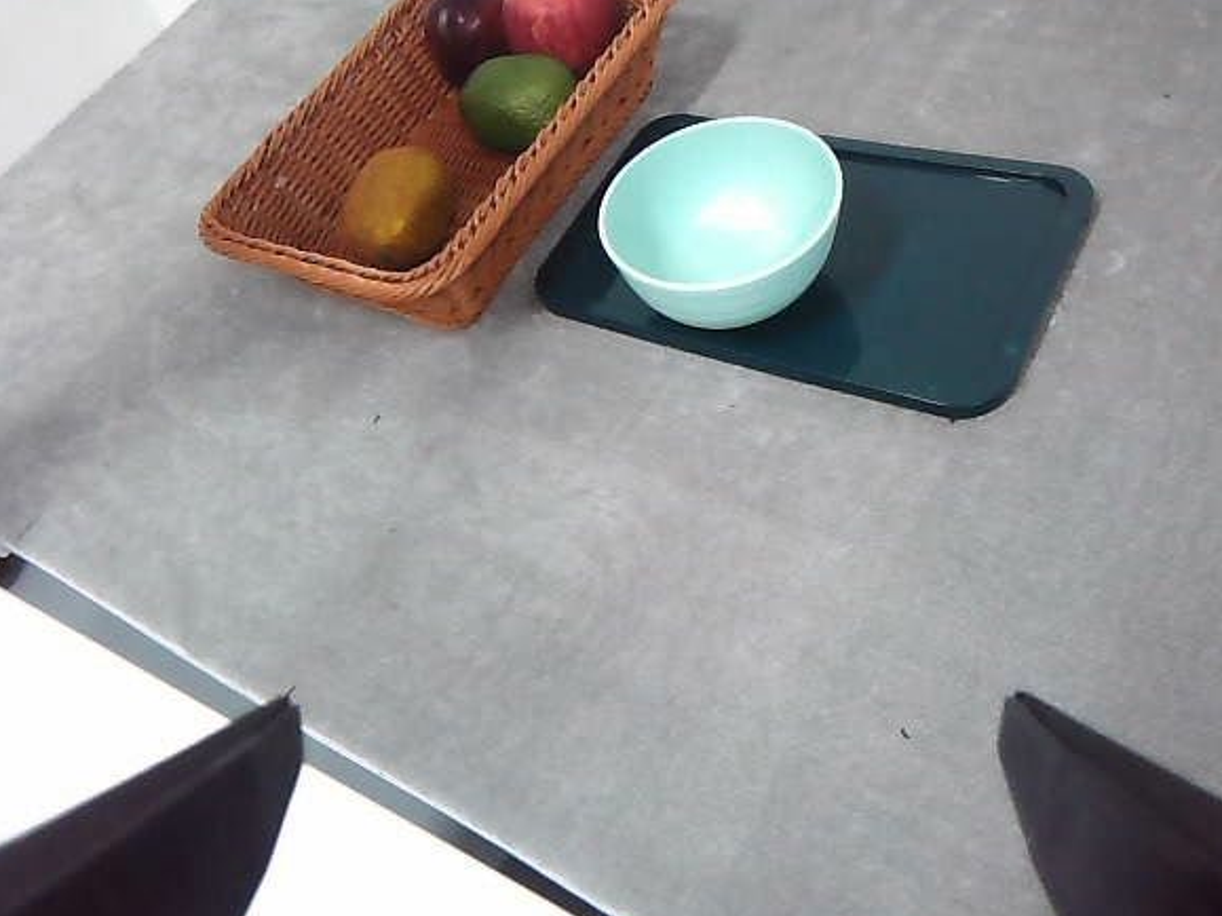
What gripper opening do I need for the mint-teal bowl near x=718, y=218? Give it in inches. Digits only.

4.6

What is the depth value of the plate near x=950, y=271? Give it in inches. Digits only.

18.8

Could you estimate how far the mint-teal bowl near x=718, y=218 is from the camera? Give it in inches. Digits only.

20.3

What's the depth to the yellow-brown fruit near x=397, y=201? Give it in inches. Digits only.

21.2

